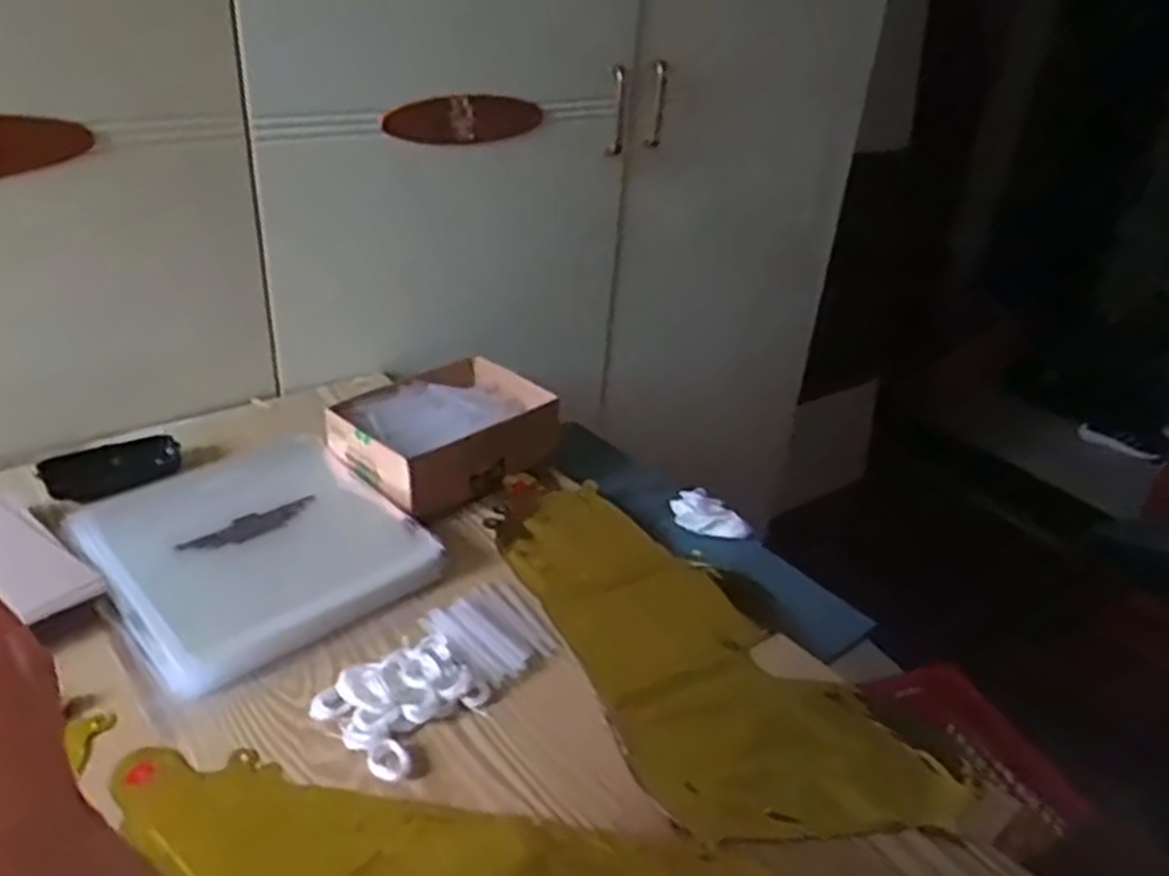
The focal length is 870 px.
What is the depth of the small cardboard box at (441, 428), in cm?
82.5
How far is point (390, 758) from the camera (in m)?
0.54
